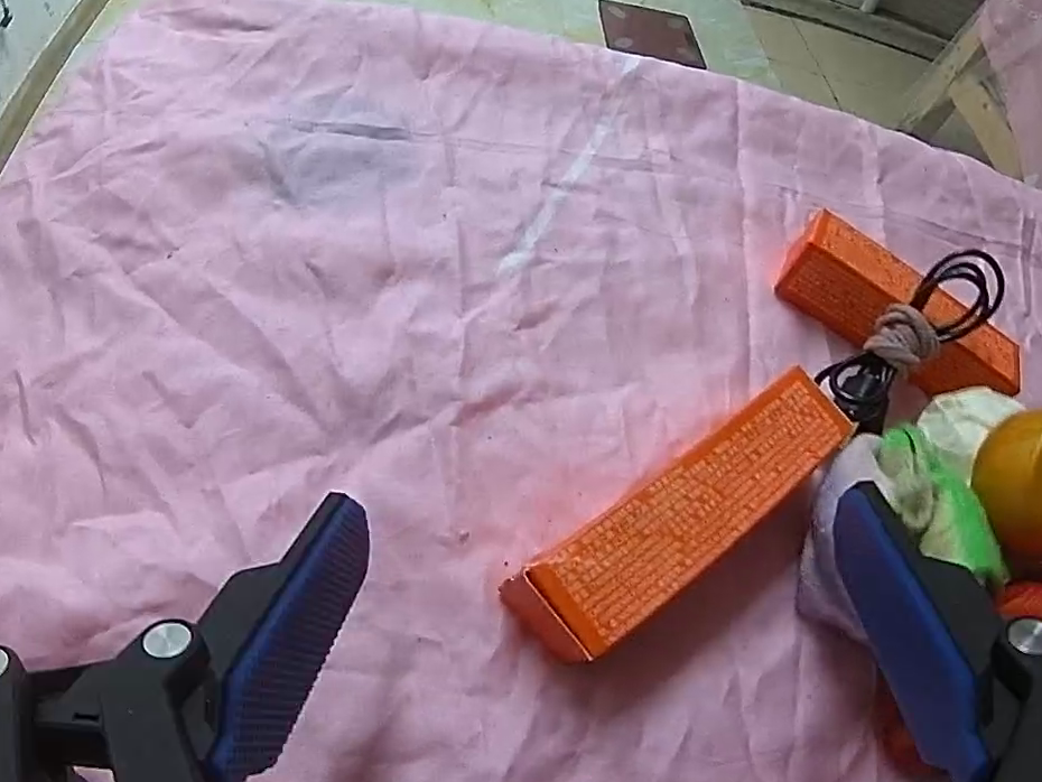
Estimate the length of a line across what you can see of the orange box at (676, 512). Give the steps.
True size ≈ 2.3 cm
Edges: (651, 479), (714, 561)
Size in the image = sqrt((714 - 651)^2 + (561 - 479)^2) = 103 px
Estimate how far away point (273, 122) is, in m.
0.201
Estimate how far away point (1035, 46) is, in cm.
129.7
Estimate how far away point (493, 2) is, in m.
1.603
